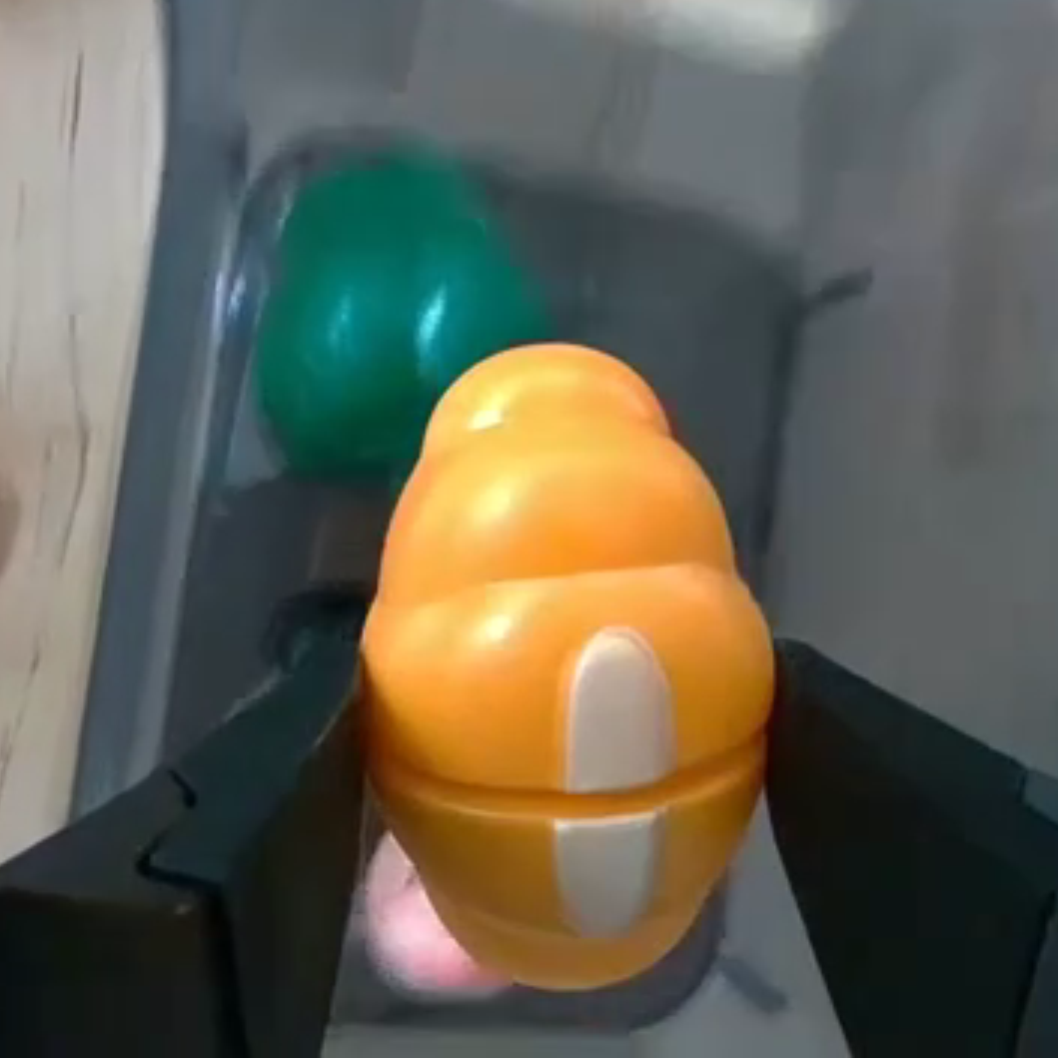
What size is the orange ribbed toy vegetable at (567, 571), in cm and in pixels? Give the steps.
True span: about 6.9 cm
Edges: (567, 346), (567, 987)
Span in the image = 987 - 346 = 641 px
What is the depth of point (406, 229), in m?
0.158
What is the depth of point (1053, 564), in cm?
23.8
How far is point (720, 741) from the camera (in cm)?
9.2
